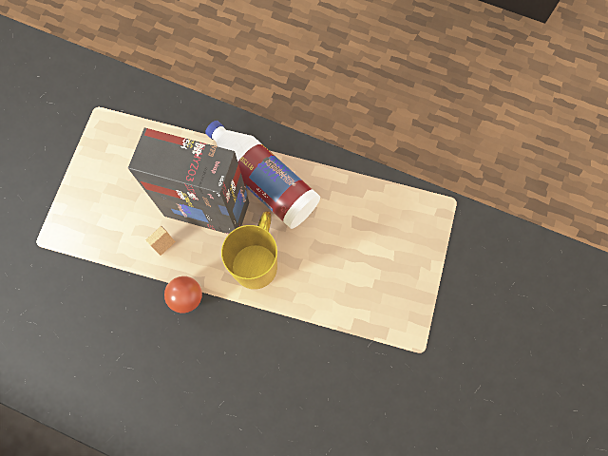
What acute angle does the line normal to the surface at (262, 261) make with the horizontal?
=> roughly 90°
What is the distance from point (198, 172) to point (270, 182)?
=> roughly 16.6cm
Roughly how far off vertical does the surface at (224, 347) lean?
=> roughly 90°
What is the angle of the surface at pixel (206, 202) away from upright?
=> roughly 0°
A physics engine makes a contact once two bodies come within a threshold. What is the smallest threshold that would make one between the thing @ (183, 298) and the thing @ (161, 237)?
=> roughly 5.5cm
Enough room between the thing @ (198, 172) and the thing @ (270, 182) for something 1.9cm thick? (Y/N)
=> N
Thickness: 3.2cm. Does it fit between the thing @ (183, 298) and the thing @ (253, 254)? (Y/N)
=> Y
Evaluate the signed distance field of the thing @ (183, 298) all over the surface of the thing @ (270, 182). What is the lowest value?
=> roughly 16.2cm
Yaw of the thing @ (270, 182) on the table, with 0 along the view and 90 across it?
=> roughly 45°
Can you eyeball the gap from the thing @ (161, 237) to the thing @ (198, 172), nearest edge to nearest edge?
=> roughly 3.0cm
